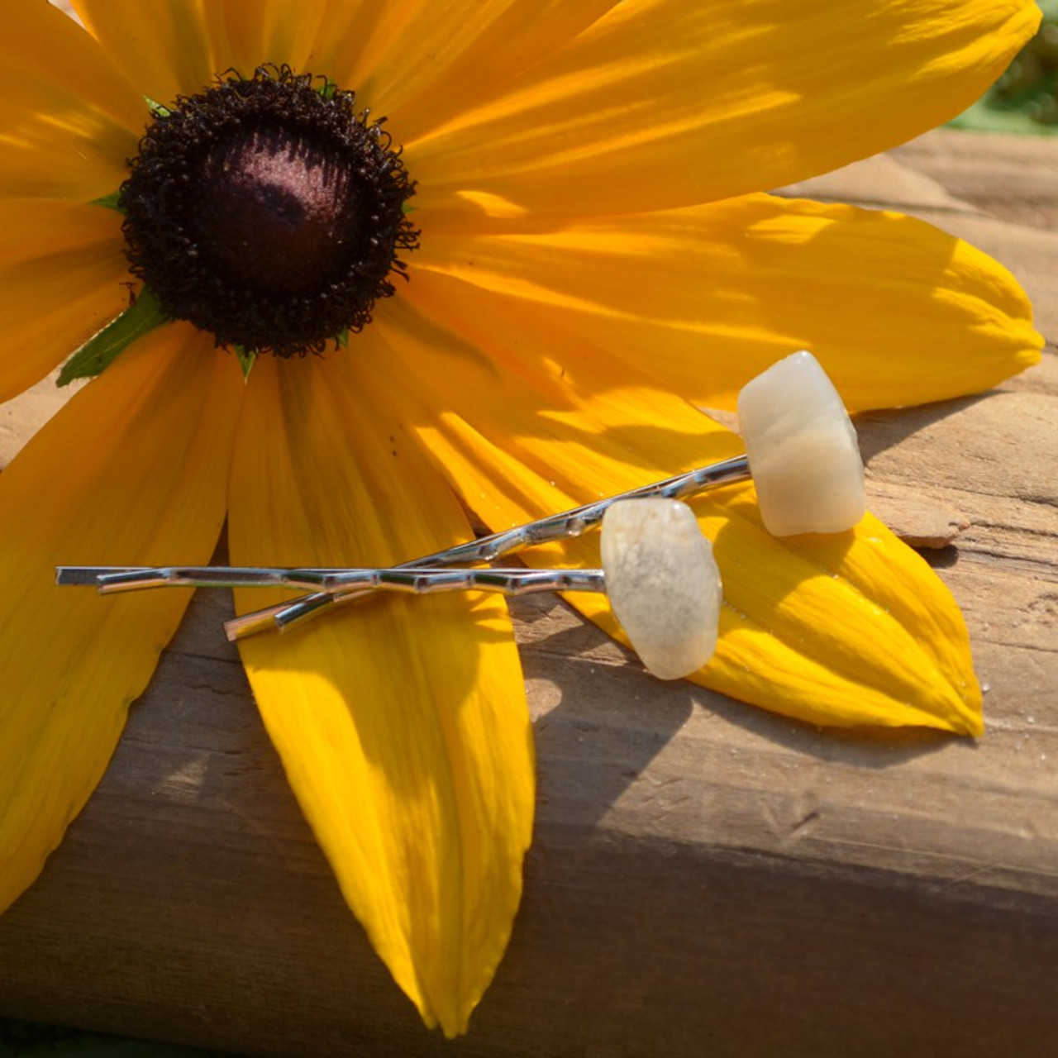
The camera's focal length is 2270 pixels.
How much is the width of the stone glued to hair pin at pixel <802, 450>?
~0.8 cm
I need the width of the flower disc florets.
~2.1 cm
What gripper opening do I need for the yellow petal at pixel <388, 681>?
~1.9 cm
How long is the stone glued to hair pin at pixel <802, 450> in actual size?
~1.3 cm
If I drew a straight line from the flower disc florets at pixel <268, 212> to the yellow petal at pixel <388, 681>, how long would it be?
~3.6 cm
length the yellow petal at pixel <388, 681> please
~5.0 cm
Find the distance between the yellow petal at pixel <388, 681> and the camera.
~16.7 cm
